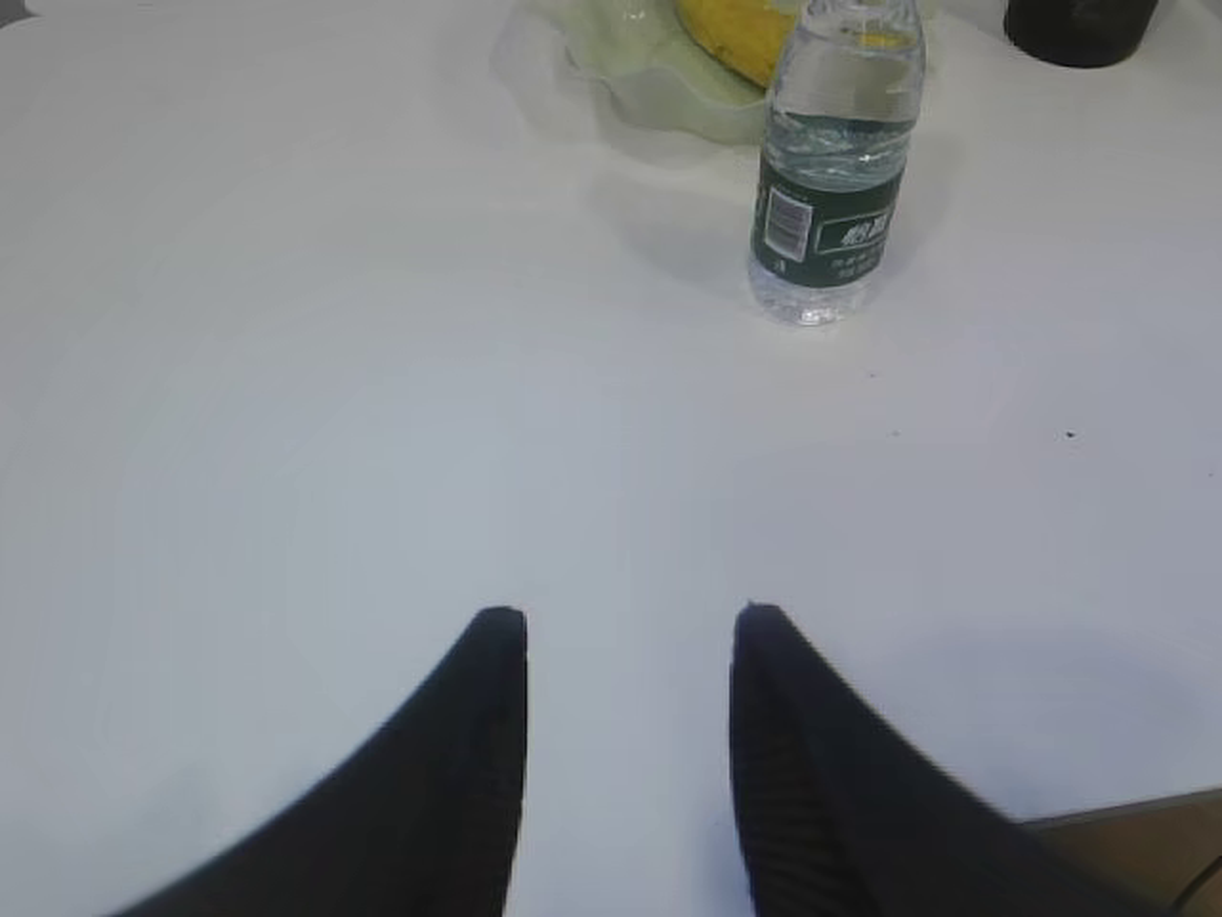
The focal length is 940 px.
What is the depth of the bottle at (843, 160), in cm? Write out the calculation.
Real size ≈ 5.6 cm
Endpoints: (762, 149), (902, 168)
Apparent size = √((902 − 762)² + (168 − 149)²) = 141 px
Distance = focal length × real size ÷ apparent size = 940 × 5.6 ÷ 141 = 37.3 cm
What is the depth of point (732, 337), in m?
0.439
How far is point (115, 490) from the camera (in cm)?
39.9
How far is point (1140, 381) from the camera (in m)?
0.417
